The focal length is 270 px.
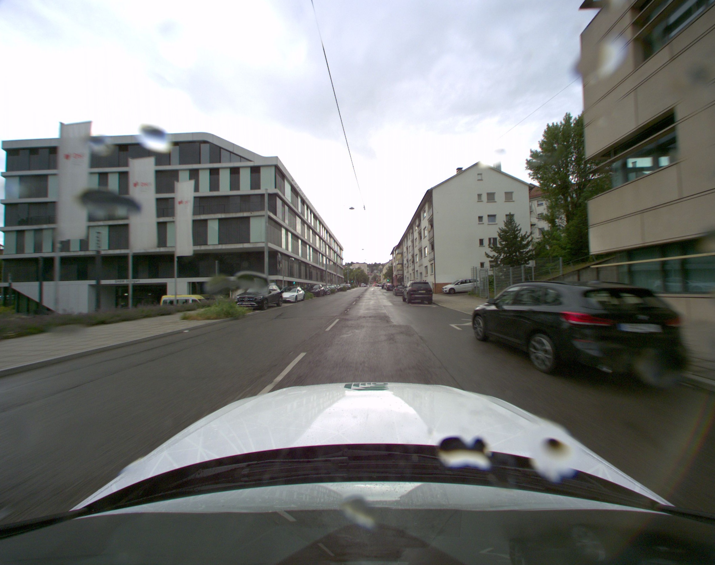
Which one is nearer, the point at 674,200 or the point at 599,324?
the point at 599,324

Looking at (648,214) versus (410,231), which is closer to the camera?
(648,214)

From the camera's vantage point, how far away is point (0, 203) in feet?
115

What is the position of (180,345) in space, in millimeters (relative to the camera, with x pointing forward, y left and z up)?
(7958, 5416, -1899)

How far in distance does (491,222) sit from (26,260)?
59.8 metres

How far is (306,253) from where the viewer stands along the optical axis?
4868 cm

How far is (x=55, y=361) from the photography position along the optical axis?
610 cm

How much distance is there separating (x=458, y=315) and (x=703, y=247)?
8.42m

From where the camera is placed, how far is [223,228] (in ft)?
103

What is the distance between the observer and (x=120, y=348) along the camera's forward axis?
290 inches

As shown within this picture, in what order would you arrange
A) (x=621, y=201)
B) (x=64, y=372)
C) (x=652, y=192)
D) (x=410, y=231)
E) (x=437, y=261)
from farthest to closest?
(x=410, y=231), (x=437, y=261), (x=621, y=201), (x=652, y=192), (x=64, y=372)

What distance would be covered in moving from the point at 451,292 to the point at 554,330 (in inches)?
1066

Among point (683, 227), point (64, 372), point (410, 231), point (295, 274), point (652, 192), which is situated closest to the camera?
point (64, 372)

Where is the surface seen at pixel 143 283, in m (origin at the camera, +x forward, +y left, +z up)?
(33.94, 27.83, -0.30)

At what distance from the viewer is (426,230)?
3524 cm

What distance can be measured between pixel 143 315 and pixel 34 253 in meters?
38.4

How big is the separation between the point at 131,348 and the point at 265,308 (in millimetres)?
9658

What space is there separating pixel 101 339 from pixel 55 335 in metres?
2.36

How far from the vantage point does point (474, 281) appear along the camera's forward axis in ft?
86.3

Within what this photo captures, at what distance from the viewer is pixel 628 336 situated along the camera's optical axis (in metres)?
3.91

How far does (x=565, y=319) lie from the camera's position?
4.27m

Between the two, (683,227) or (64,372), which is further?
(683,227)

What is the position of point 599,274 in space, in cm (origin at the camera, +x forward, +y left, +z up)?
(1712, -1515, 42)
